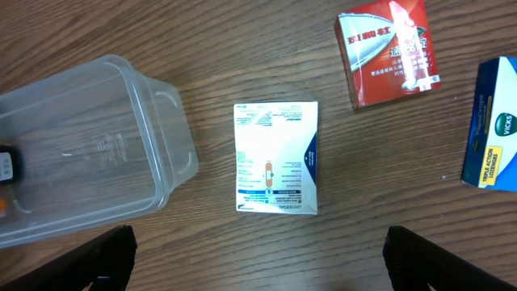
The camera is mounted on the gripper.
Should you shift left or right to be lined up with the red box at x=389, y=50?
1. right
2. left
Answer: 1.
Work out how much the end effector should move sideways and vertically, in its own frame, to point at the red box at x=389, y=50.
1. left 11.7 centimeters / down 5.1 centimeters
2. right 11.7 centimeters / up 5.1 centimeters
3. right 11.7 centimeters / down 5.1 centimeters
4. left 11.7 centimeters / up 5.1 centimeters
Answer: 2.
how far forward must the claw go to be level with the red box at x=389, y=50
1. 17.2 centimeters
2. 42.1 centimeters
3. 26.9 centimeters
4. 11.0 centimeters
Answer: 1.
